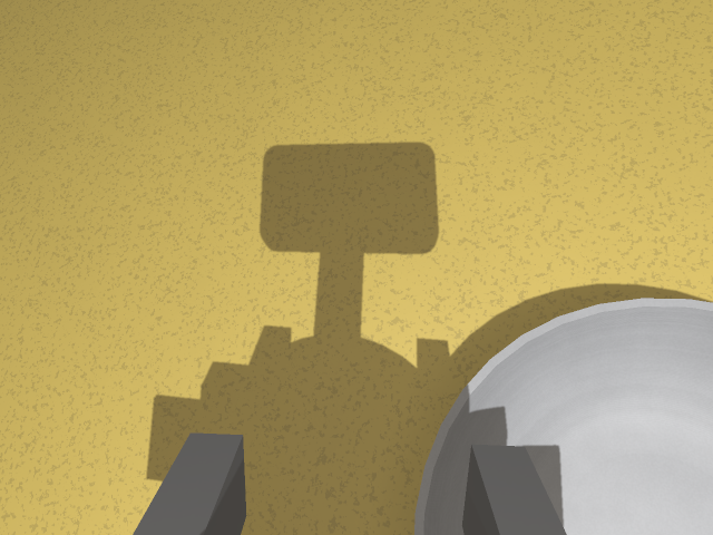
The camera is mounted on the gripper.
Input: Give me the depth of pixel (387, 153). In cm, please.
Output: 26.5 centimetres.
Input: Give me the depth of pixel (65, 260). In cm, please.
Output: 28.5 centimetres.
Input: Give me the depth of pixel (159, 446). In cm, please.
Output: 22.9 centimetres.
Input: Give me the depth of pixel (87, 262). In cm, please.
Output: 28.1 centimetres.
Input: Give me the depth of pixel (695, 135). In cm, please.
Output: 23.1 centimetres.
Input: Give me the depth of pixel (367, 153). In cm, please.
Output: 26.8 centimetres.
